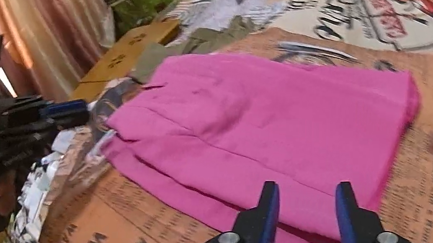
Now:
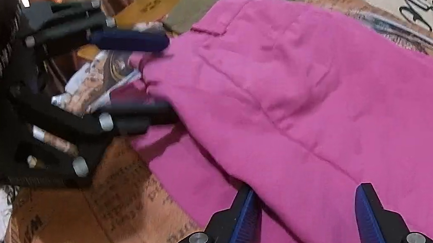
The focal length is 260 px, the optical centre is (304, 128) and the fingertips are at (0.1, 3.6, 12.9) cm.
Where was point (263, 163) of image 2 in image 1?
[202, 169]
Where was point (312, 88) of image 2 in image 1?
[227, 113]
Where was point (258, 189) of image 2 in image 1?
[202, 186]
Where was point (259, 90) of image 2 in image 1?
[193, 123]
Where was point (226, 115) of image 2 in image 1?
[174, 148]
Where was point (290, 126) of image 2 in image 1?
[216, 141]
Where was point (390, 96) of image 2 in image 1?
[290, 105]
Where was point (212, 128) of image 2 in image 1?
[168, 160]
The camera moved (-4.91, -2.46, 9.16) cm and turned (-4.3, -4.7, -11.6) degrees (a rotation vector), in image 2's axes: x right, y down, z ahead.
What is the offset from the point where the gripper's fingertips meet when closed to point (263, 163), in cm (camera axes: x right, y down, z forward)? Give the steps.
Same point in image 1: (202, 169)
Lens distortion: small
Corrected for the turn = (202, 169) rotated by (4.3, 4.7, 11.6) degrees = (222, 130)
Disparity in x = 222 − 263 = -41 px
Pixels from centre = 222 − 304 = -82 px
Depth = (focal length × move right − pixels from centre × move ahead) ÷ disparity = (260 × (-4.91) − (-82) × 9.16) ÷ (-41) = (-1276.6 − (-751.12)) ÷ (-41) = -525.48 ÷ (-41) = 12.8 cm
Right of the camera = (x − centre x) × depth ÷ focal length = (263 − 304) × 12.8 ÷ 260 = -2.0 cm
Down from the camera = (y − centre y) × depth ÷ focal length = (163 − 128) × 12.8 ÷ 260 = 1.7 cm
From the fingertips = (right, down, depth) − fingertips = (-2.0, 1.7, 12.8) − (0.1, 3.6, 12.9) = (-2.1, -1.9, -0.1) cm
Between the fingers? maybe
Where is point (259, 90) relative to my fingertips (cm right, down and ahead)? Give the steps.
Same point in image 1: (193, 123)
Lens distortion: too large to triangulate
Estimated depth ≈ 16.6 cm
Right of the camera = (x − centre x) × depth ÷ focal length = (259 − 304) × 16.6 ÷ 260 = -2.9 cm
Down from the camera = (y − centre y) × depth ÷ focal length = (90 − 128) × 16.6 ÷ 260 = -2.4 cm
From the fingertips = (right, down, depth) − fingertips = (-2.9, -2.4, 16.6) − (0.1, 3.6, 12.9) = (-3.0, -6.0, 3.7) cm
Between the fingers? no
